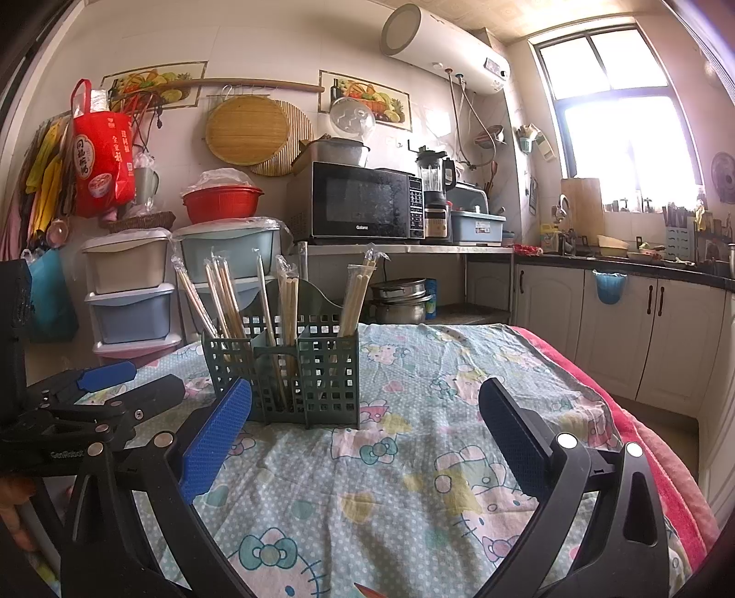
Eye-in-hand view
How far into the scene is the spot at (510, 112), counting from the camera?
Approximately 1.461 m
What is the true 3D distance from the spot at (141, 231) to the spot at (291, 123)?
Approximately 0.817 m
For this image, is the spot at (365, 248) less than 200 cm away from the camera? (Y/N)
Y
